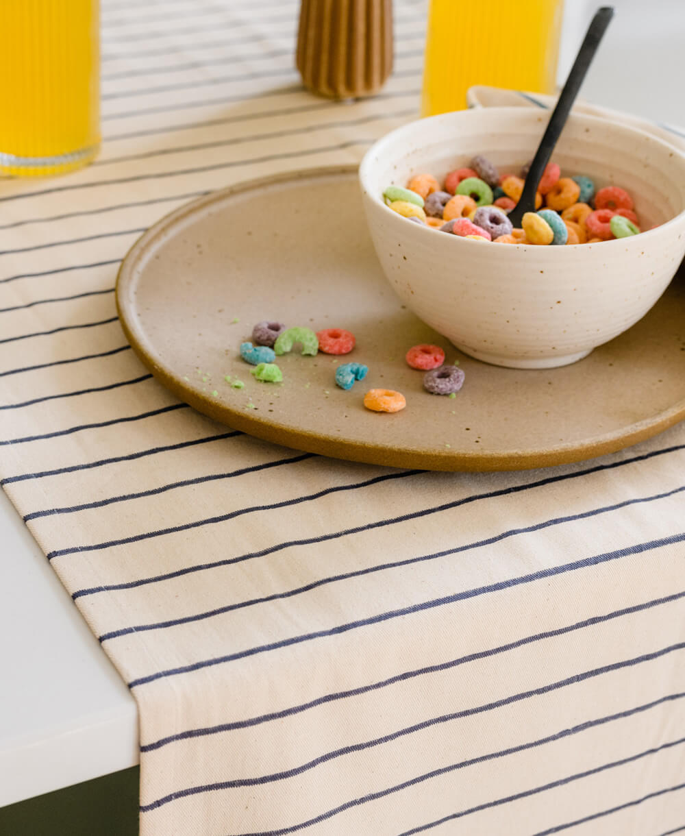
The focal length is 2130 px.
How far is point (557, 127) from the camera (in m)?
0.934
